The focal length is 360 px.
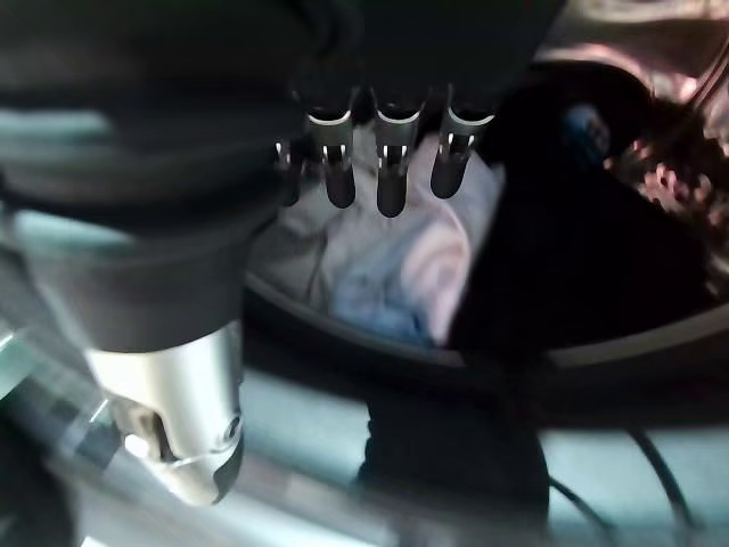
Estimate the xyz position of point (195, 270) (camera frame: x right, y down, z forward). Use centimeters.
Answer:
(-2.8, -0.4, 6.7)

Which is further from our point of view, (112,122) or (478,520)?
(478,520)

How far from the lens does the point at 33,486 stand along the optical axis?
0.201 meters

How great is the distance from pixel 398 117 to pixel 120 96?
11.0 cm

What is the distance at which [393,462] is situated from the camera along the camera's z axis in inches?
6.77

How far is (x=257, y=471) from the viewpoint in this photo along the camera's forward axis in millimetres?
188

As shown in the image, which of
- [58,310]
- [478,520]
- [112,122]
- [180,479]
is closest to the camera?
[112,122]

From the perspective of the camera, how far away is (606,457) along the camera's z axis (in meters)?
0.175

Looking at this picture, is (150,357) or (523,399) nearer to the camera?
(150,357)

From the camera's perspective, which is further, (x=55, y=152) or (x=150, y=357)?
(x=150, y=357)

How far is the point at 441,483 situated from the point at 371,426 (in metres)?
0.040

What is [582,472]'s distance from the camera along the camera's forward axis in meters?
0.174

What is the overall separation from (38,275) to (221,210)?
33 mm

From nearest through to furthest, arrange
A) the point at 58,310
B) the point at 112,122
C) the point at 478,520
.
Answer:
the point at 112,122, the point at 58,310, the point at 478,520

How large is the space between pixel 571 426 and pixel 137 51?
8.03 inches

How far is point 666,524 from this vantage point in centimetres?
16.9

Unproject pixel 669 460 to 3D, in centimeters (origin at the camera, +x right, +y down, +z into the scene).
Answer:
(15.3, 8.1, 16.9)

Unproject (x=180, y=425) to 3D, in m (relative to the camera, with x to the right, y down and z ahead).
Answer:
(-0.040, 0.032, 0.086)

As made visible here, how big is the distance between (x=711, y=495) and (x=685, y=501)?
0.012 metres

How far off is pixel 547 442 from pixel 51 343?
240mm

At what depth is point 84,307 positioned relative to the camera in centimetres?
6.5

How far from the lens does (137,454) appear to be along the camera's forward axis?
0.089 metres

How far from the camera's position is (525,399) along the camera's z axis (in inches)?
7.12
